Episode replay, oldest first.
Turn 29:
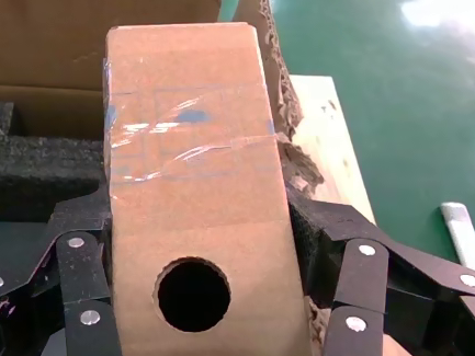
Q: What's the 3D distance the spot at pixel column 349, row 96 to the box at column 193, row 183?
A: 155.2 cm
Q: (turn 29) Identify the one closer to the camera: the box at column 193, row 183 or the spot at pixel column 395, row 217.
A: the box at column 193, row 183
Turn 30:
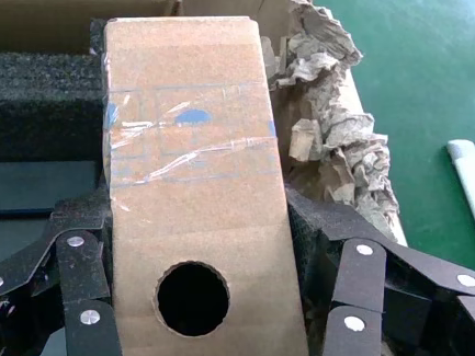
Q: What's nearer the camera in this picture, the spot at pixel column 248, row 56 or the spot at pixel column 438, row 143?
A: the spot at pixel column 248, row 56
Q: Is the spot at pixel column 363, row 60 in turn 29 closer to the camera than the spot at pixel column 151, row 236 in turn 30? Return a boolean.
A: false
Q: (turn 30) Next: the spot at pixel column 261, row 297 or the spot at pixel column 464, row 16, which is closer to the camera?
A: the spot at pixel column 261, row 297
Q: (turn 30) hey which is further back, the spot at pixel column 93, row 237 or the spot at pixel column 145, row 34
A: the spot at pixel column 145, row 34
